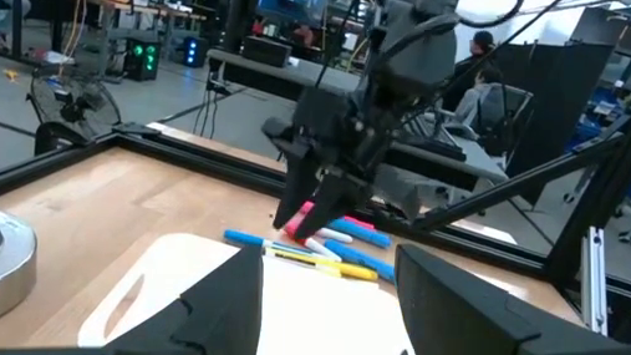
Point (546, 289) has a depth from the camera of 0.609 m.
In camera coordinates, point (433, 277) has a depth of 0.084 m.
Point (166, 194) sits 0.528 m from the camera.
The straight-line distance between point (122, 71) and point (32, 264) is 4.715 m.
Relative to the camera, point (122, 71) sits at a depth of 4.407 m.
Along the camera's viewing axis, point (32, 264) is 0.302 m out.
The estimated depth of point (265, 199) from the camera is 0.606 m.
The range from the camera to point (49, 308) is 0.297 m.
